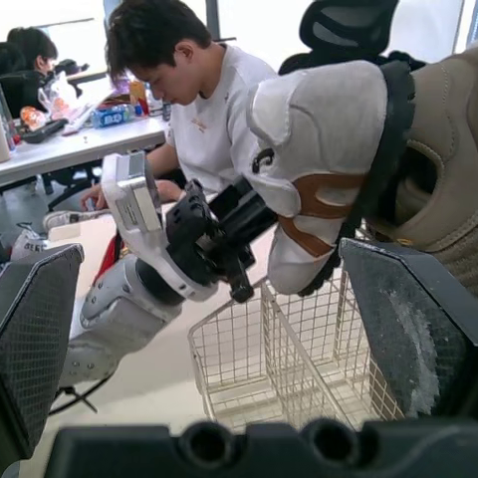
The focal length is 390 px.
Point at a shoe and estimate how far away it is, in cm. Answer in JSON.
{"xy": [331, 124], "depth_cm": 17.0}
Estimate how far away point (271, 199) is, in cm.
19.4
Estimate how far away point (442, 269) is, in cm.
7.2
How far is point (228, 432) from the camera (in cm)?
4.8
